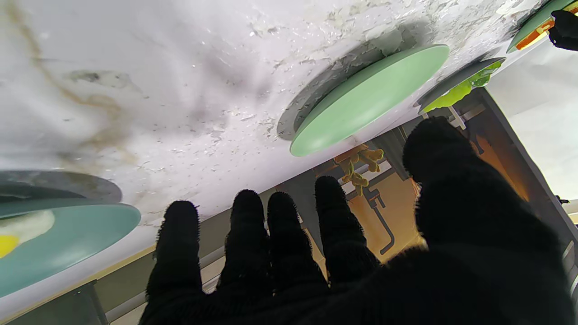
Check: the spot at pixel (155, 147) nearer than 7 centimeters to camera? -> No
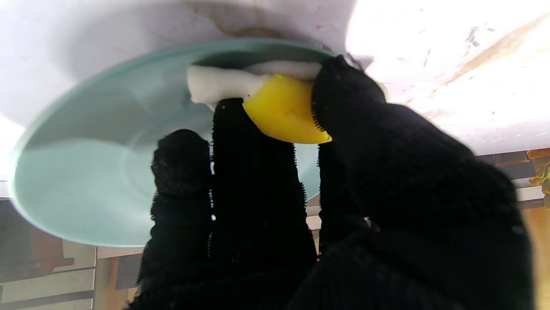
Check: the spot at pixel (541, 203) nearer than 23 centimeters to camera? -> No
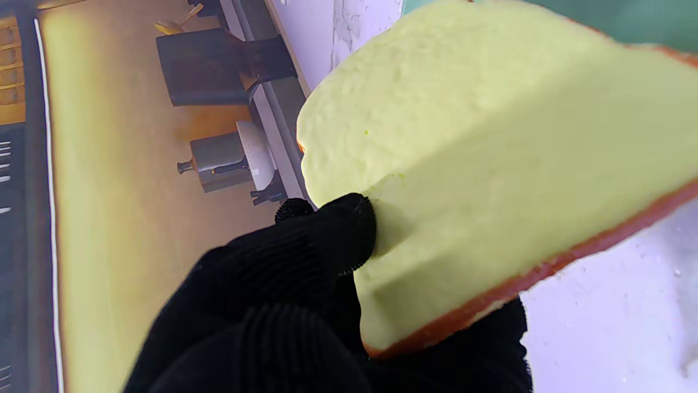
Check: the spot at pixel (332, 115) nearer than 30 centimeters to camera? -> Yes
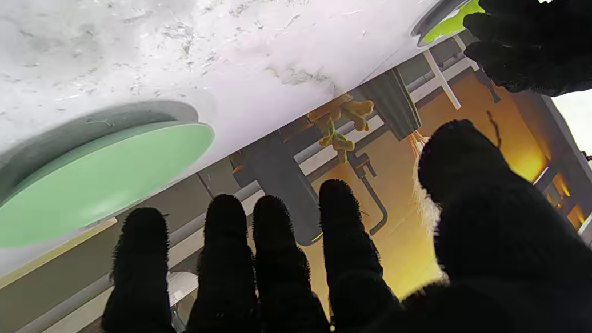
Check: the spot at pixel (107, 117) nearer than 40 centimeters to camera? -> Yes
